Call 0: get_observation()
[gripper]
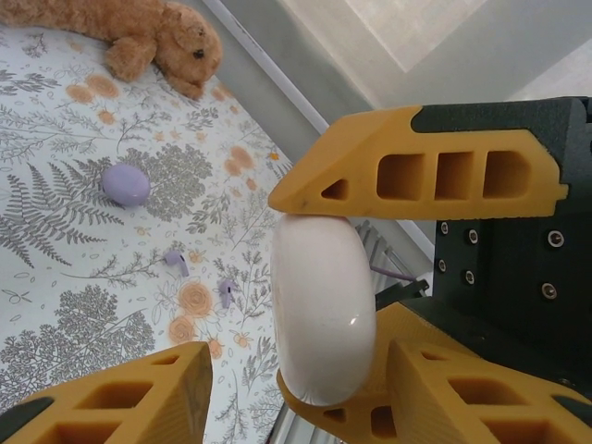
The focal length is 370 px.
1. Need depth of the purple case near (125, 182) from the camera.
386 millimetres
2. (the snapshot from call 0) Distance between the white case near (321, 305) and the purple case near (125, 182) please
366 millimetres
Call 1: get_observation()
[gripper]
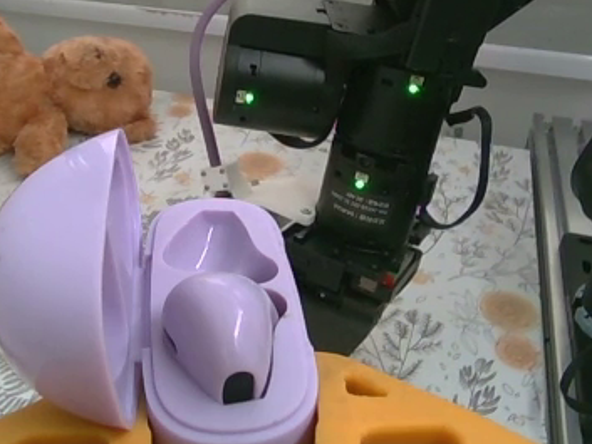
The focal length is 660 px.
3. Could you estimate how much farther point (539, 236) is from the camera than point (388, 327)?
100 millimetres
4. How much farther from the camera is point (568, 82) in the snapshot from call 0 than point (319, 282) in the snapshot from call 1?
236 millimetres
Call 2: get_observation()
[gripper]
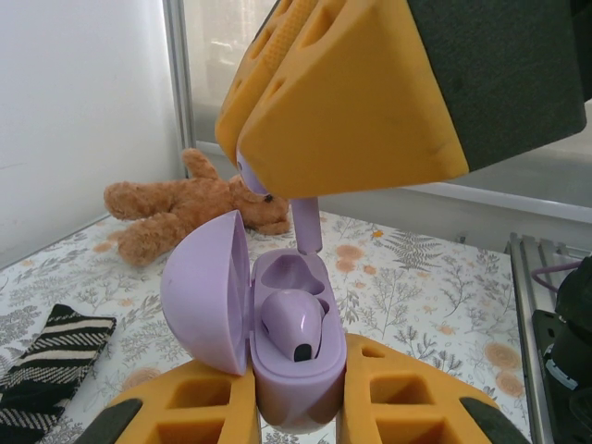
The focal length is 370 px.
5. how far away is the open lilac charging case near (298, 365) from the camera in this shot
72 millimetres
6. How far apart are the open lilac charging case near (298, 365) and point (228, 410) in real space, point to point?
16 millimetres
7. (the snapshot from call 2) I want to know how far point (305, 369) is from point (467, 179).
740 millimetres
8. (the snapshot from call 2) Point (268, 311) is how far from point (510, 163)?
739 millimetres
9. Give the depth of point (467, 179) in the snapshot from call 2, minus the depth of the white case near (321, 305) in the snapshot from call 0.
643 millimetres
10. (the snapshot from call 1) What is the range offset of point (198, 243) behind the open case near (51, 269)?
34 millimetres
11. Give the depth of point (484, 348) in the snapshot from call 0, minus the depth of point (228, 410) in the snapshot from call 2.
50 millimetres
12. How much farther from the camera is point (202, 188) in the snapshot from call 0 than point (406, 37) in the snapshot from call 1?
187 millimetres
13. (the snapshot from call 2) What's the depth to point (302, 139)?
68 millimetres
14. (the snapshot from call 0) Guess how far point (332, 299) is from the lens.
74 millimetres
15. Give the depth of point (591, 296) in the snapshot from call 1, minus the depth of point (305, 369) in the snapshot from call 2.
397 millimetres
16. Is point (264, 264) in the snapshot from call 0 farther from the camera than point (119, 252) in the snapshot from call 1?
yep
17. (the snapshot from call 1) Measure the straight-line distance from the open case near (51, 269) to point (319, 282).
308 millimetres
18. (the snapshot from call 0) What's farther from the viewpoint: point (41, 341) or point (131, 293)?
point (131, 293)
